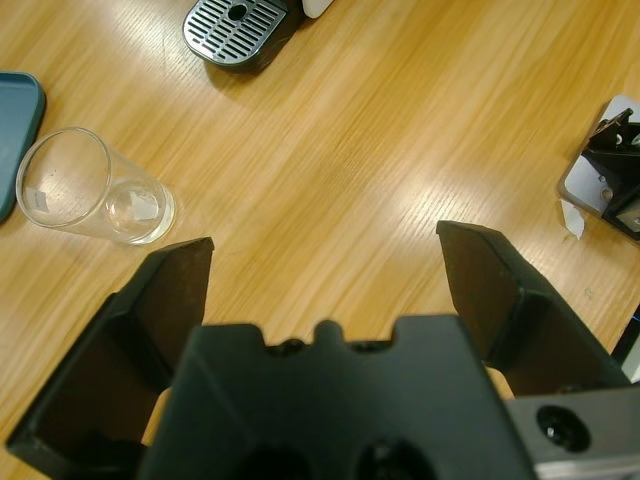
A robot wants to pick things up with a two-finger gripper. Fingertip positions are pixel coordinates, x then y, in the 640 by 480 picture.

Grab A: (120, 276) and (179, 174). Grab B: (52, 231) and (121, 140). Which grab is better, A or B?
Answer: B

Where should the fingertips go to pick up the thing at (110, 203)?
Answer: [[63, 242], [116, 136]]

